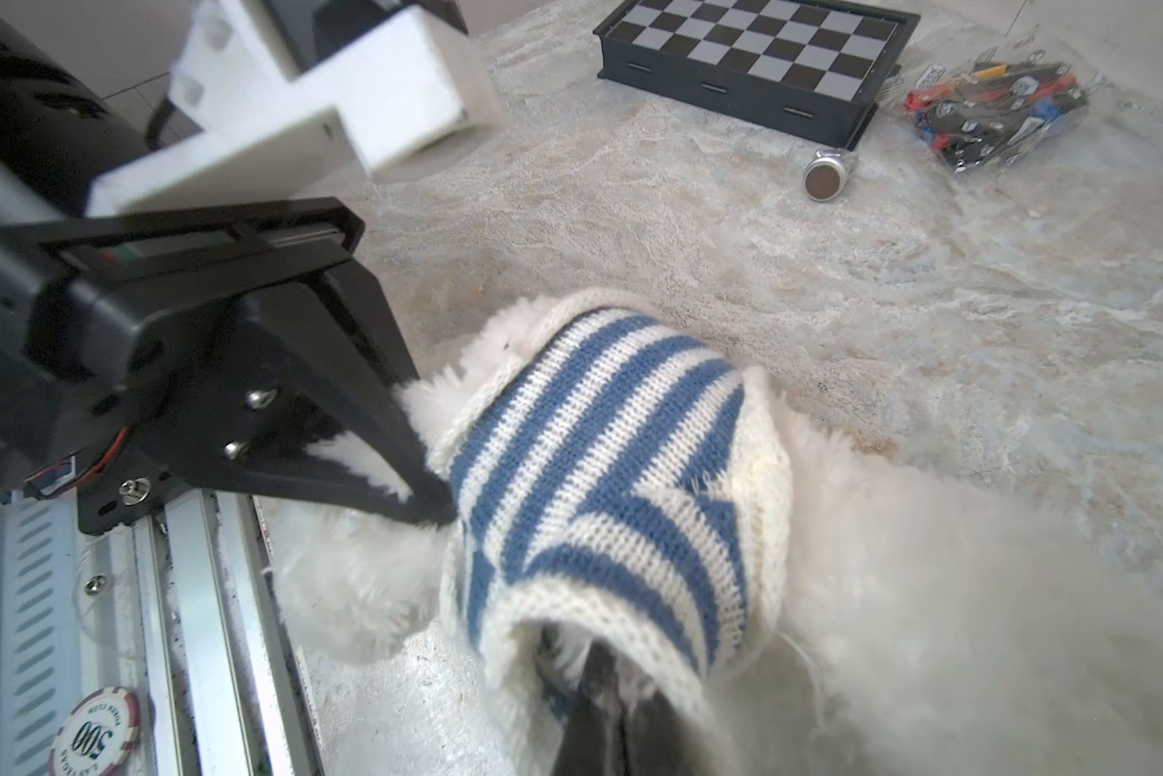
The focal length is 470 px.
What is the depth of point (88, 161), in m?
0.12
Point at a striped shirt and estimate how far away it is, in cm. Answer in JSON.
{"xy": [589, 462], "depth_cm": 11.4}
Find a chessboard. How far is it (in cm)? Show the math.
Position in the image: (783, 58)
Edges: (598, 27), (882, 81)
Size in the image = √((882 − 598)² + (81 − 27)²) = 289 px
Physical size ≈ 24.7 cm
Distance from the camera = focal length × physical size / size in the image = 470 × 24.7 / 289 = 40.2 cm
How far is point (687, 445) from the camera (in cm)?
11.4
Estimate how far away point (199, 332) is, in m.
0.11
